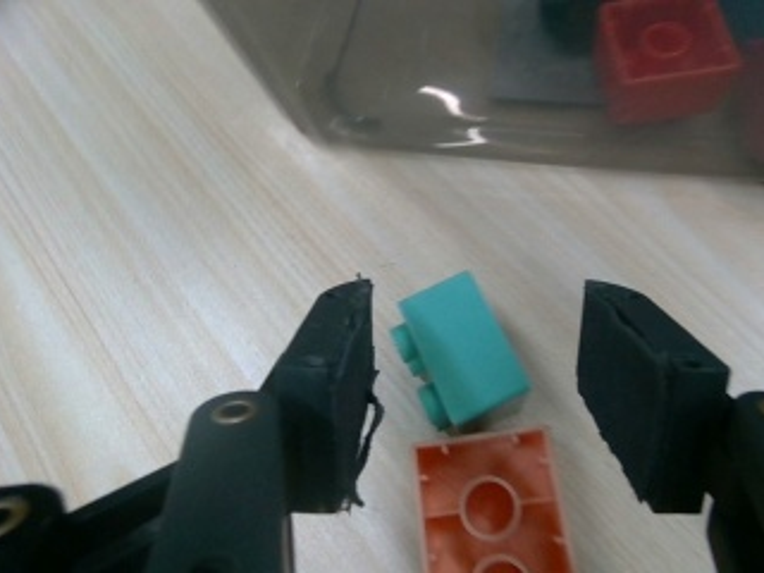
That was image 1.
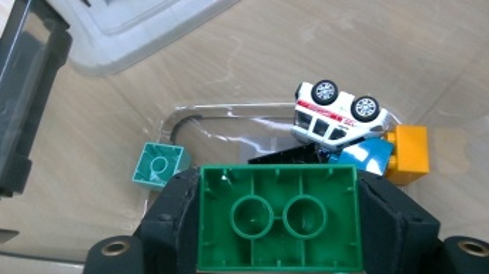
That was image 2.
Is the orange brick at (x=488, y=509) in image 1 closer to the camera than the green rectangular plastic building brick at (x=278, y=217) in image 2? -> no
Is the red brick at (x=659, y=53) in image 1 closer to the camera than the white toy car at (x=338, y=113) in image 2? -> yes
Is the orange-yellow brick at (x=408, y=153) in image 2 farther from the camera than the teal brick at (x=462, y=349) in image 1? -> yes
